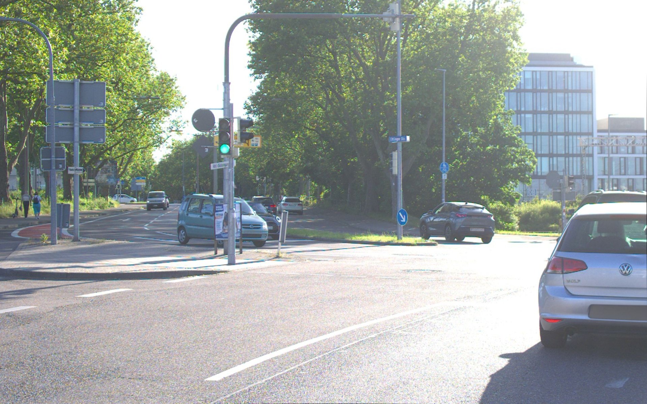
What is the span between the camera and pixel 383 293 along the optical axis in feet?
57.0

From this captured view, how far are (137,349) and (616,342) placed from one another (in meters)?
4.48

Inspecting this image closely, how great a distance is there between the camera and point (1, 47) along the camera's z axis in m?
65.5

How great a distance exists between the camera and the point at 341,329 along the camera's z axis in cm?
1262

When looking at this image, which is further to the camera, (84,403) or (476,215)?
(476,215)

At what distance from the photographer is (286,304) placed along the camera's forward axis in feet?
51.0

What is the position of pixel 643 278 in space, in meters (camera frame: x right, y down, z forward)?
(2.84, 0.70, 10.16)

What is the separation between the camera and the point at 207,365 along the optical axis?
388 inches

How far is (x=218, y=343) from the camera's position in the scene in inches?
450

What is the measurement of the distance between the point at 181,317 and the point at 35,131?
6654 cm

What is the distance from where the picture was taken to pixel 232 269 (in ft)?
73.5

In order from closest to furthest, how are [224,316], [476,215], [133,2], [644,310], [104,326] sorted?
1. [644,310]
2. [104,326]
3. [224,316]
4. [476,215]
5. [133,2]

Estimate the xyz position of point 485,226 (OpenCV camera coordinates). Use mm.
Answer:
(6492, 1133, 45558)

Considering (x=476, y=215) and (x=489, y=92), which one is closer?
(x=476, y=215)

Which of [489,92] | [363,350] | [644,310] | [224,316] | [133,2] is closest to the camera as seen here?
[644,310]

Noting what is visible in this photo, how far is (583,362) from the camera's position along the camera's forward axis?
1052 centimetres

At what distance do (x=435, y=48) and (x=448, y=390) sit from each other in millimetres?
55655

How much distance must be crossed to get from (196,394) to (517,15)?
58.4 metres

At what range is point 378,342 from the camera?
38.1 feet

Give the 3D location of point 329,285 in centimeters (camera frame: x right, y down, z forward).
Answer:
(13, 142, 1879)

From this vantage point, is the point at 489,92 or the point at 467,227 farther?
the point at 489,92

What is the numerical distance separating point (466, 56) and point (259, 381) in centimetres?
5684

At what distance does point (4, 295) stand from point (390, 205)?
6313cm
